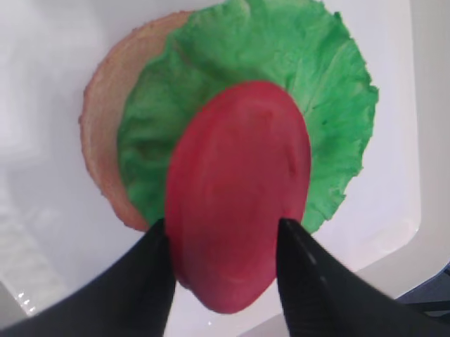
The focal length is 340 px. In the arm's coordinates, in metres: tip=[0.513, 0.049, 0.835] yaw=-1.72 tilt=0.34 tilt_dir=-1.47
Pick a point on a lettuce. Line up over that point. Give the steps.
Lettuce: at (320, 92)
Going straight down, the gripper lands at: (228, 232)
Error right in the image ≈ 0.048 m
Error up in the image ≈ 0.044 m
Image right, in the arm's axes = (cos(yaw), sin(yaw)) = (cos(-1.72), sin(-1.72)) = (-0.149, -0.989)
Image up, in the arm's axes = (-sin(yaw), cos(yaw)) = (0.989, -0.149)
Move = error right × image right + error up × image up = 0.048 × (-0.149, -0.989) + 0.044 × (0.989, -0.149) = (0.036, -0.054) m
Goal = tip + move = (0.513, 0.049) + (0.036, -0.054) = (0.549, -0.005) m
Distance to move = √(0.036² + (-0.054)²) = 0.065 m
Lined up before the move (within 0.02 m)? 0.065 ≥ 0.02, so no
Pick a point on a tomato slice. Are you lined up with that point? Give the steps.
Tomato slice: at (239, 189)
Going straight down, the gripper lands at: (228, 232)
Error right in the image ≈ 0.002 m
Error up in the image ≈ 0.018 m
Image right, in the arm's axes = (cos(yaw), sin(yaw)) = (cos(-1.72), sin(-1.72)) = (-0.149, -0.989)
Image up, in the arm's axes = (-sin(yaw), cos(yaw)) = (0.989, -0.149)
Move = error right × image right + error up × image up = 0.002 × (-0.149, -0.989) + 0.018 × (0.989, -0.149) = (0.018, -0.005) m
Goal = tip + move = (0.513, 0.049) + (0.018, -0.005) = (0.531, 0.044) m
Distance to move = √(0.018² + (-0.005)²) = 0.019 m
Lined up (within 0.02 m)? 0.019 < 0.02, so yes
